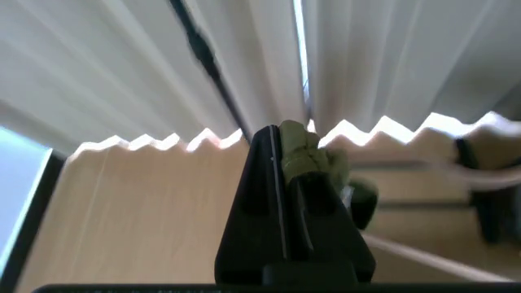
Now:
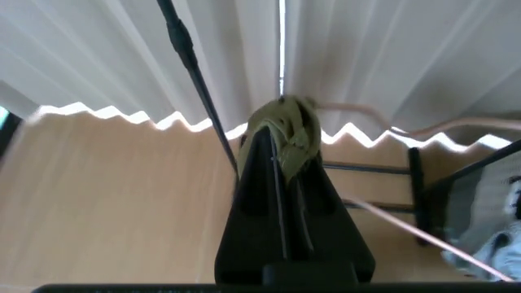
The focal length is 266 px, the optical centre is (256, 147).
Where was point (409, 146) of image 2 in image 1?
[454, 136]
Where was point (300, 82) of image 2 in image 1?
[326, 83]
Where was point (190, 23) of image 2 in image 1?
[208, 40]
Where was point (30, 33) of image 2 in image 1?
[66, 76]
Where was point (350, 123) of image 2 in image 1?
[385, 116]
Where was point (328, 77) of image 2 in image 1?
[355, 73]
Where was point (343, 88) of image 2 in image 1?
[373, 82]
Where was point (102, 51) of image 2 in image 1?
[129, 82]
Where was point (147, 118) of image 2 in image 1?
[179, 140]
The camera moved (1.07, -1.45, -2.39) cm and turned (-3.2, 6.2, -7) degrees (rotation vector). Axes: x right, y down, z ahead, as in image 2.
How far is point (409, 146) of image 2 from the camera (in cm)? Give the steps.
Match in image 1: (454, 136)
Lens distortion: small
Without the rotation = (454, 136) rotated by (3.2, -6.2, 7) degrees = (413, 143)
Disparity in x = 413 - 409 = 4 px, too small to triangulate
Depth by eye ≈ 112.2 cm
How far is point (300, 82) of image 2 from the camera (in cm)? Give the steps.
Match in image 1: (326, 83)
Lens distortion: small
Without the rotation = (326, 83) rotated by (3.2, -6.2, 7) degrees = (305, 76)
Disparity in y = 76 - 82 = -6 px, too small to triangulate
Depth by eye ≈ 87.5 cm
